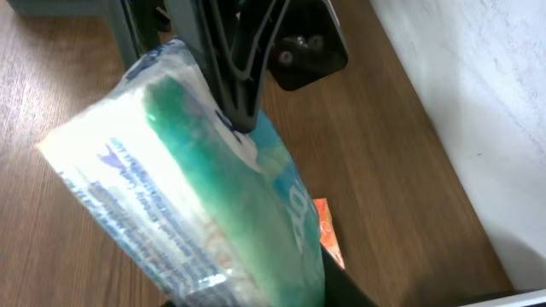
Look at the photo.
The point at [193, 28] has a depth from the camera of 2.4 inches.
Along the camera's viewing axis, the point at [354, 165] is 13.6 inches out.
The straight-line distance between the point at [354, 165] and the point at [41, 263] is 13.4 inches.
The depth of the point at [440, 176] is 14.0 inches.
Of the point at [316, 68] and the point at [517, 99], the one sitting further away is the point at [517, 99].
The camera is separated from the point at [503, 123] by 12.1 inches.
